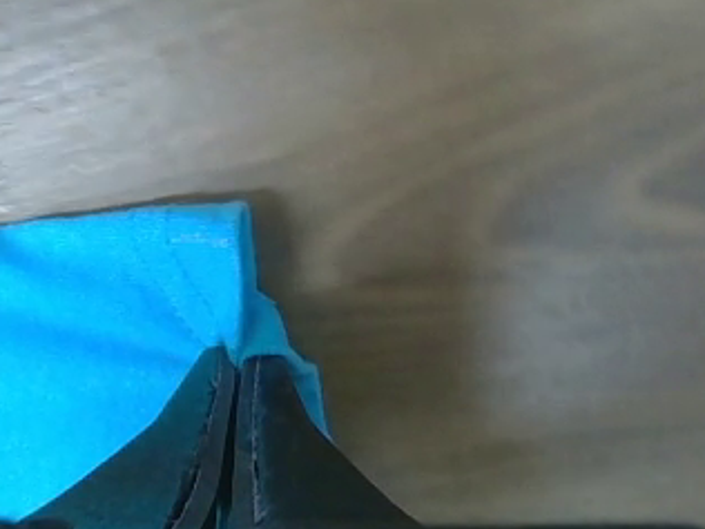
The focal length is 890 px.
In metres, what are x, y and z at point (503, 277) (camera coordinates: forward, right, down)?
(0.146, 0.024, 0.002)

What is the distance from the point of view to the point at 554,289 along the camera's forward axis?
5.75 inches

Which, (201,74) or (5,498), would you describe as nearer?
(201,74)

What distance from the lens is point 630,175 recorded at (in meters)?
0.140

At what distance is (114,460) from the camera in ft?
0.308

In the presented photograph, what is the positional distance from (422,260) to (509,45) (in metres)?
0.036

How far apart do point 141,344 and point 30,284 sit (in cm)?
2.2

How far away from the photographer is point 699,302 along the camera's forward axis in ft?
0.477

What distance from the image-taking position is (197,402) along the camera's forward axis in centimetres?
11.3

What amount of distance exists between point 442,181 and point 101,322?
62 mm

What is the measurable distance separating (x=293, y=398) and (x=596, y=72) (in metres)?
0.067

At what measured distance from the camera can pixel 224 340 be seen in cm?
14.6

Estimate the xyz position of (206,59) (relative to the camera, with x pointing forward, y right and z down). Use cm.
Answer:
(13.8, -2.3, -3.2)

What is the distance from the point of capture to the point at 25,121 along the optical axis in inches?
5.58

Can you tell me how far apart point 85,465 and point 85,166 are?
0.180 ft

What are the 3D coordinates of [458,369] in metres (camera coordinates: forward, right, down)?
(0.151, 0.018, 0.018)

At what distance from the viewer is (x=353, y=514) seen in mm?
80

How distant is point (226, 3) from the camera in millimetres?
135

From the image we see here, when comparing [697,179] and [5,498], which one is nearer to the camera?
[697,179]

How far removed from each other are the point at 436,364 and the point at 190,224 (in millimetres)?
47
